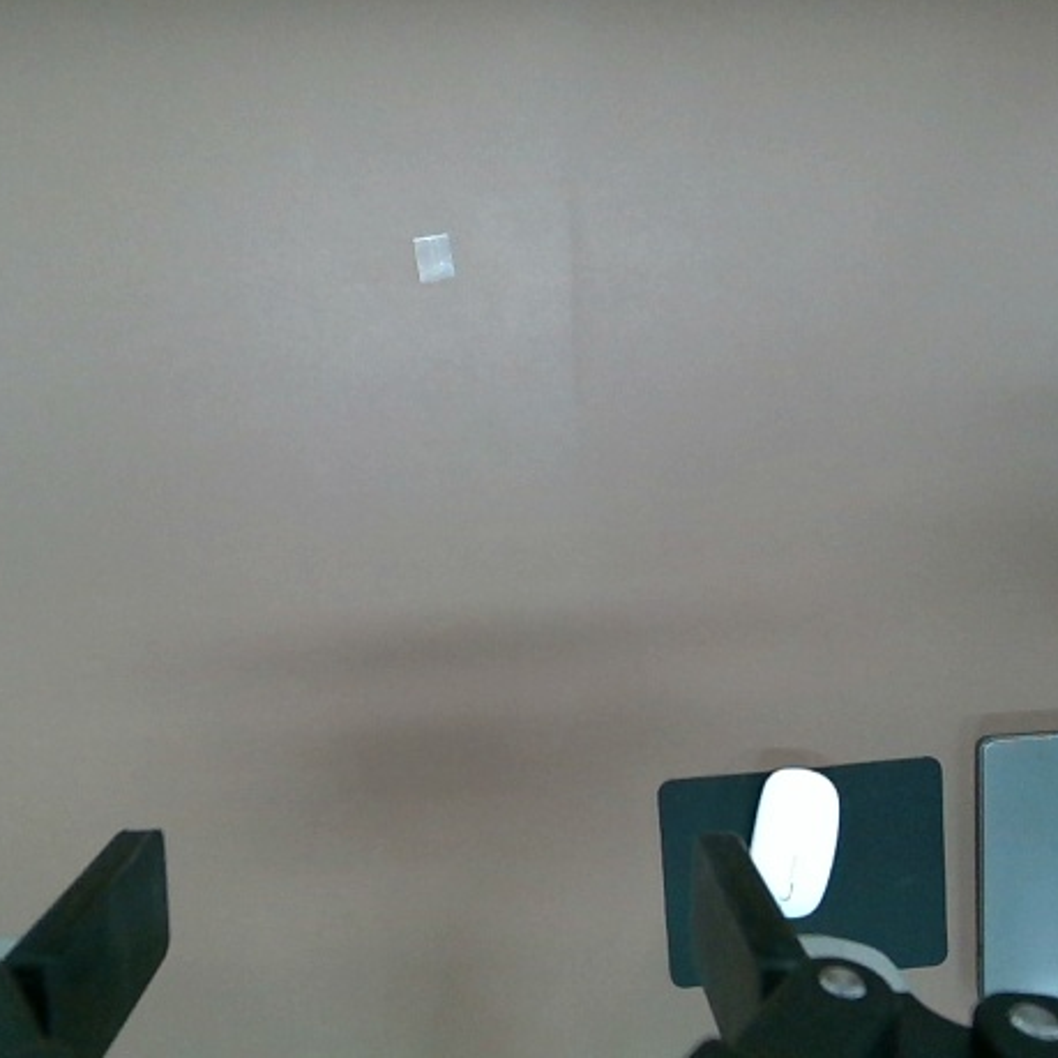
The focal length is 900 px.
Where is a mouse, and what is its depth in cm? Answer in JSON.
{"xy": [794, 837], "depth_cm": 64.2}
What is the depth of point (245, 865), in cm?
65.6
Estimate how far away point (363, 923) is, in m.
0.661
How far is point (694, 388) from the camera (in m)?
0.615
